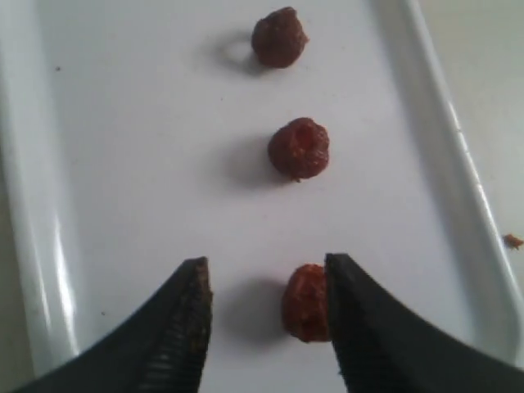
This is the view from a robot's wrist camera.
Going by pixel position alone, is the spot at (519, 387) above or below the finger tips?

Below

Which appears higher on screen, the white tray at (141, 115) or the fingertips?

The white tray at (141, 115)

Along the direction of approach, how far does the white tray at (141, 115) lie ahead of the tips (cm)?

Approx. 7.3 centimeters

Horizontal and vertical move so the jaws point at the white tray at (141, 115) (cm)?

Left 5.4 centimeters, up 3.6 centimeters

